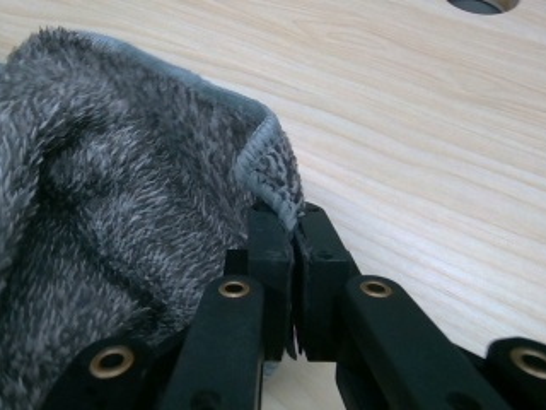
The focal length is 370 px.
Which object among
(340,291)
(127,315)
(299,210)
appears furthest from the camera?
(127,315)

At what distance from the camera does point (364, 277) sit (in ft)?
0.256

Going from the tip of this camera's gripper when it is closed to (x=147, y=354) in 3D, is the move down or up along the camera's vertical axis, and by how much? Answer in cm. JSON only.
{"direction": "down", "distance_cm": 1.8}

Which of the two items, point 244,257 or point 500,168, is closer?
point 244,257

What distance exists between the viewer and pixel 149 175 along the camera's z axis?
168mm

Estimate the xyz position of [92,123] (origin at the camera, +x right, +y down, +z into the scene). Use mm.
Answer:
(-85, -38, 169)

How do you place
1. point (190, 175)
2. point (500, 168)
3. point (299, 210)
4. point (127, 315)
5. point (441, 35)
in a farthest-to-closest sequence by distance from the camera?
point (441, 35)
point (500, 168)
point (190, 175)
point (127, 315)
point (299, 210)

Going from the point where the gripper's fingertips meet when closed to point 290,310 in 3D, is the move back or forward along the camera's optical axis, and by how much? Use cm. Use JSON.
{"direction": "back", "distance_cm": 2.5}

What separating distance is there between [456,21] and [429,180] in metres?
0.130

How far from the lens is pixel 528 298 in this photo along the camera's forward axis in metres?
0.156

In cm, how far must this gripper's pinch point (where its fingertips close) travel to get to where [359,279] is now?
4.0

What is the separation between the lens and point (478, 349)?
0.146 meters

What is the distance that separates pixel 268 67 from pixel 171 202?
0.365 ft

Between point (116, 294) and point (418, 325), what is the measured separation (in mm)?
114

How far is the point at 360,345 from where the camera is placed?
65 mm

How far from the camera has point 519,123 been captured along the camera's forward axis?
201 mm

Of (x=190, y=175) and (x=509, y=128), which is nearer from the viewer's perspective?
(x=190, y=175)

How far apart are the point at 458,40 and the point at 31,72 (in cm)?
24.4

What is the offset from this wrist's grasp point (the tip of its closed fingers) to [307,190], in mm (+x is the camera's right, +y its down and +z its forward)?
(15, -13, 69)

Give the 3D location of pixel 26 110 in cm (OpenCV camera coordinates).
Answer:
(-10.9, -4.2, 15.6)

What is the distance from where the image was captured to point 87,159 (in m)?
0.162

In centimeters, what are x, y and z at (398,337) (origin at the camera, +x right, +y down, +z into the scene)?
(2.0, 2.1, 6.0)

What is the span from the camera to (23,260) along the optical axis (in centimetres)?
14.4

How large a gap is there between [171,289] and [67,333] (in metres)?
0.037

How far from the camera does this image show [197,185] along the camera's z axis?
0.539 ft

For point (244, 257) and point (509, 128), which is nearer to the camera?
point (244, 257)

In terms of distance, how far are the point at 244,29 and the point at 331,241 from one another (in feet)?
0.663
